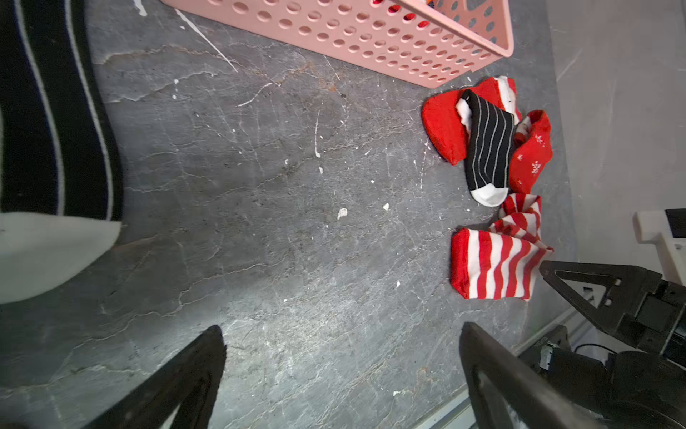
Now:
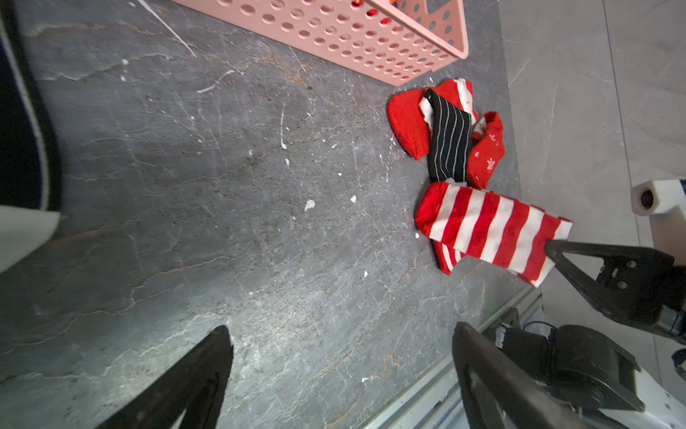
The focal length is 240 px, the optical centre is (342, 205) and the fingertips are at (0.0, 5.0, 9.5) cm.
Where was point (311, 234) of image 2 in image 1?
[344, 242]
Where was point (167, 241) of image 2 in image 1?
[210, 248]
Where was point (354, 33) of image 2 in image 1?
[390, 38]
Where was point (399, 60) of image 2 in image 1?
[436, 62]
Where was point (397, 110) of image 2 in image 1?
[432, 113]
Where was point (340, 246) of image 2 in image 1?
[373, 255]
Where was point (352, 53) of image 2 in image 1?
[386, 58]
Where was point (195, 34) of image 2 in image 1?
[237, 51]
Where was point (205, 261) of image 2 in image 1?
[244, 268]
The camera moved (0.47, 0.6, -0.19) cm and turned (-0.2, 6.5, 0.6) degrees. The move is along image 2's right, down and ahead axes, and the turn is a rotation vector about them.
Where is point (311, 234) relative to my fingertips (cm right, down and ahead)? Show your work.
In image 1: (344, 242)
Lens distortion: small
With the camera's turn undone = (344, 242) rotated by (0.2, -6.5, -0.6) degrees = (317, 241)
Parallax in y = 241 - 234 = 7 px, too small to triangulate
Estimated depth ≈ 20.7 cm
Right of the camera = (x - centre x) * depth / focal length = (311 - 342) * 20.7 / 240 = -2.7 cm
Down from the camera = (y - centre y) * depth / focal length = (234 - 205) * 20.7 / 240 = 2.5 cm
From the fingertips = (right, down, depth) - fingertips = (-2.7, 2.5, 20.7) - (0.0, 5.0, 9.5) = (-2.7, -2.5, 11.2) cm
Between the fingers? no
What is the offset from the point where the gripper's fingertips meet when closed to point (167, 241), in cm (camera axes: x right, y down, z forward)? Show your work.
In image 1: (210, 248)
Lens distortion: small
With the camera's turn undone = (210, 248) rotated by (0.2, -6.5, -0.6) degrees = (173, 252)
Parallax in y = 252 - 241 = 11 px
Pixels from centre = 252 - 205 = 47 px
Depth = (focal length * move down - pixels from centre * move ahead) / parallax = (240 * 0.6 - 47 * (-0.19)) / 11 = (144 - (-8.93)) / 11 = 152.93 / 11 = 13.9 cm
Right of the camera = (x - centre x) * depth / focal length = (167 - 342) * 13.9 / 240 = -10.1 cm
Down from the camera = (y - centre y) * depth / focal length = (241 - 205) * 13.9 / 240 = 2.1 cm
From the fingertips = (right, down, depth) - fingertips = (-10.1, 2.1, 13.9) - (0.0, 5.0, 9.5) = (-10.1, -2.9, 4.4) cm
Between the fingers? no
